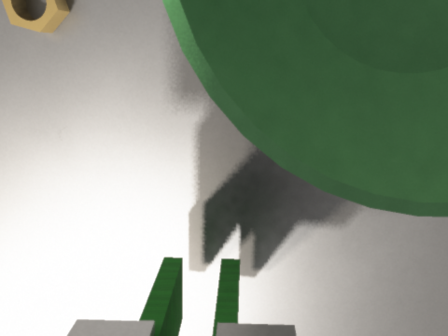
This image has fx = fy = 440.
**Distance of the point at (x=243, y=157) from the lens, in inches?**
4.8 inches

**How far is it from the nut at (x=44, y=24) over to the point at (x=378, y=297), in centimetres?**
11.8 centimetres

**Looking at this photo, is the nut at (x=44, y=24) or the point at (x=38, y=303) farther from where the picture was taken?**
The point at (x=38, y=303)

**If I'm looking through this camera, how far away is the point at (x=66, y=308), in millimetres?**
141 millimetres

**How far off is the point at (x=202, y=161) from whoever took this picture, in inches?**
4.9 inches

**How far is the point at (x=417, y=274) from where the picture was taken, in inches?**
4.9 inches

